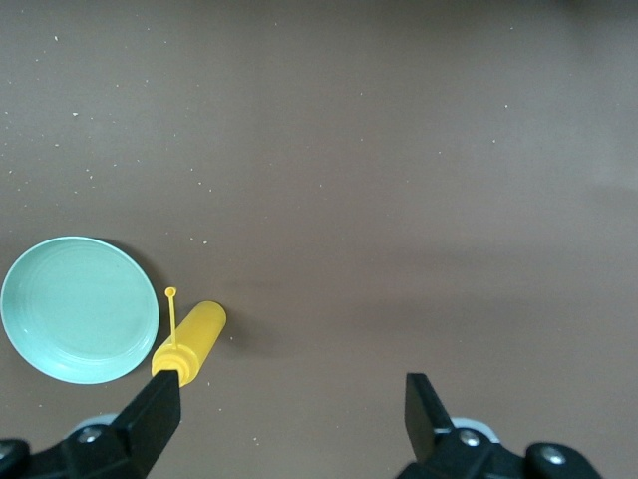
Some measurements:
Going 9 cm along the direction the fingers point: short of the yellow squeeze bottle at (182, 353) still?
yep
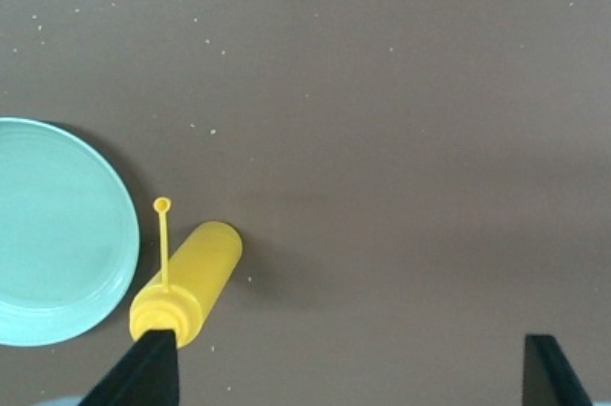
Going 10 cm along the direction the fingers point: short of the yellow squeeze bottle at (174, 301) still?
yep
